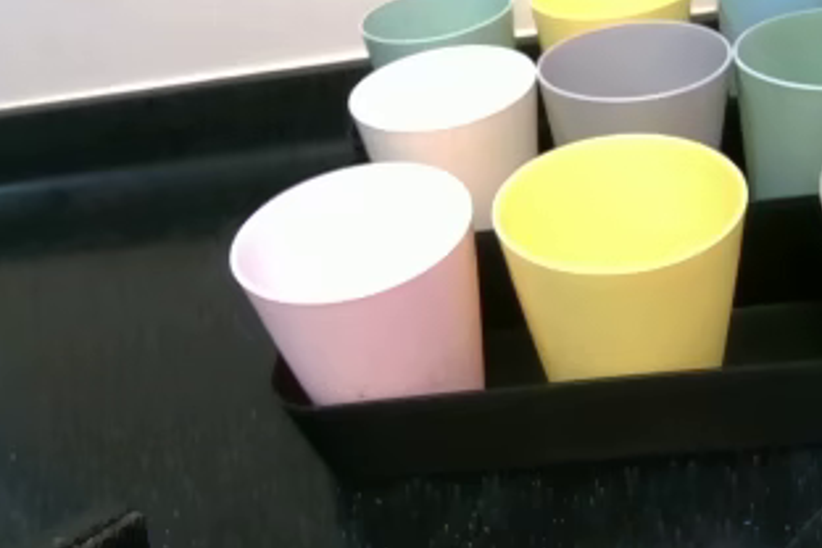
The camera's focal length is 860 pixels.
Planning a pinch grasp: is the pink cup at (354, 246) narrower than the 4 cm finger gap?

no

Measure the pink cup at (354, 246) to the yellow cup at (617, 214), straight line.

9.8 cm

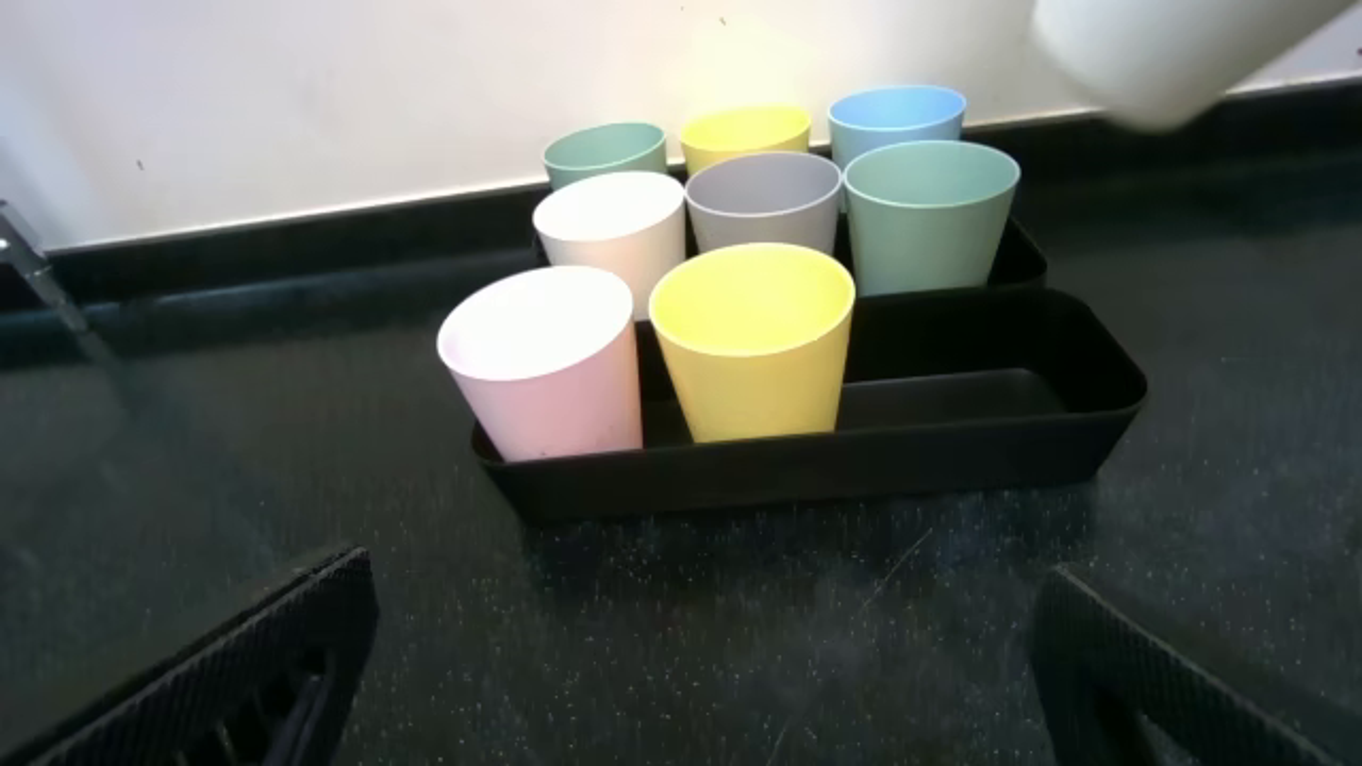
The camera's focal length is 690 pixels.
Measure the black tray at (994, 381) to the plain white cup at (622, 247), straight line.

19.2 cm

